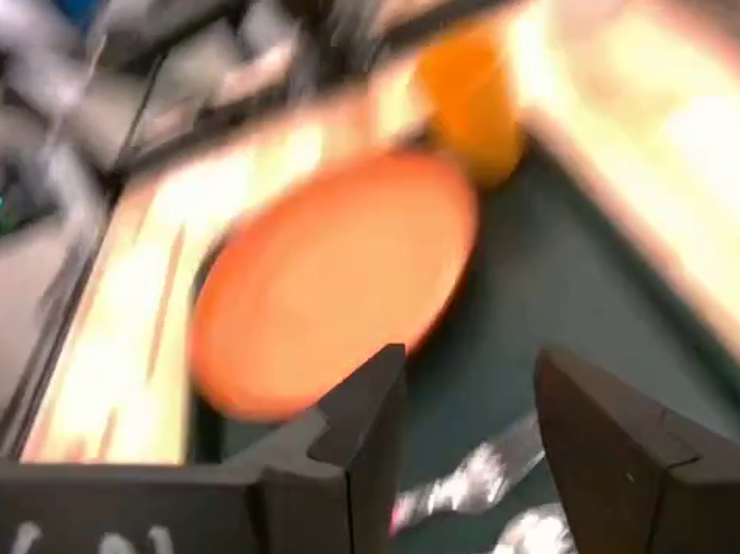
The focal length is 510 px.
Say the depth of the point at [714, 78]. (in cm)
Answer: 35.6 centimeters
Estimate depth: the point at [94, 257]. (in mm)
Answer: 679 millimeters
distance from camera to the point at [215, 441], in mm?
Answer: 380 millimeters
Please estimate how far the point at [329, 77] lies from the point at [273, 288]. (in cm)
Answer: 34.8 centimeters
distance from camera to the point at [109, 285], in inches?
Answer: 24.1 inches
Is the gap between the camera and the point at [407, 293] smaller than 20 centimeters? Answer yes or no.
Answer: no
